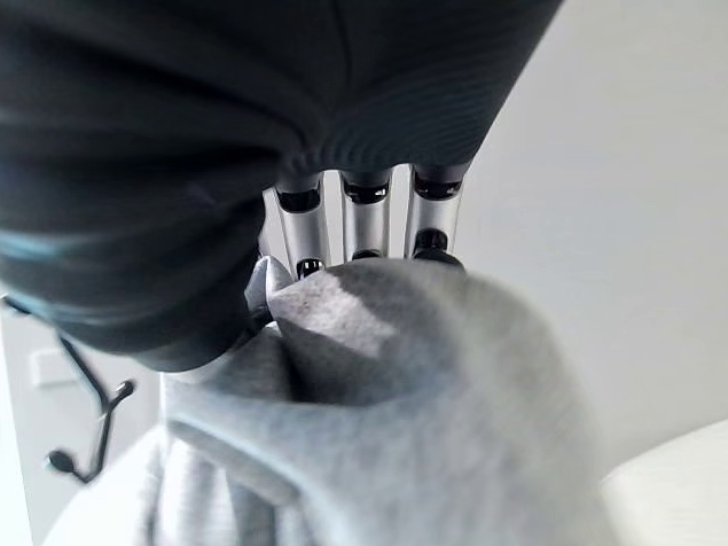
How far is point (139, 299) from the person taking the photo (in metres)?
0.06

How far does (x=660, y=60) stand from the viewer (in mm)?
432

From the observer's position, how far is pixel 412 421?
0.07 meters

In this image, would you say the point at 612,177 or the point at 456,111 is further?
the point at 612,177

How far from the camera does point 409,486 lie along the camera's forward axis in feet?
0.23

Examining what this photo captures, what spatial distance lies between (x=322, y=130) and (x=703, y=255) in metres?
0.53

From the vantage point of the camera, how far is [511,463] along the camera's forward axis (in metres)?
0.08

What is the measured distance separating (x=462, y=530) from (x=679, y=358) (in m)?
0.52

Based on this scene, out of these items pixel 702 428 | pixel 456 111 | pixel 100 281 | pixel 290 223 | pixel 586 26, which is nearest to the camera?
pixel 100 281

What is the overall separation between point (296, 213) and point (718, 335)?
51.3 cm

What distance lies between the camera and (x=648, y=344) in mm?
465

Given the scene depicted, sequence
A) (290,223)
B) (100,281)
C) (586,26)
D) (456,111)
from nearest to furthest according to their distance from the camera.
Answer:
(100,281) → (456,111) → (290,223) → (586,26)

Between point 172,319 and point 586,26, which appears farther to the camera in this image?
point 586,26

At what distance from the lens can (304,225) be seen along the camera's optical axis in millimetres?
175

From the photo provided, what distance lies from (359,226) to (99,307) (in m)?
0.10

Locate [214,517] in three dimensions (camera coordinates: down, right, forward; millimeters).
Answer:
(46, -28, 65)

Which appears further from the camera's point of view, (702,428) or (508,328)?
(702,428)

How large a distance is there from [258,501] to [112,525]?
2.7 cm

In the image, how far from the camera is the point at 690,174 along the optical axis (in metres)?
0.43

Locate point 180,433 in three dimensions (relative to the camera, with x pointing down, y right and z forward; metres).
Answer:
(0.033, -0.038, 0.072)

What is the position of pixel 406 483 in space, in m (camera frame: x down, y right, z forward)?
(0.041, 0.008, 0.069)

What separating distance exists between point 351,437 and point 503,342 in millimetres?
39

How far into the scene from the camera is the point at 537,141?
0.52 meters
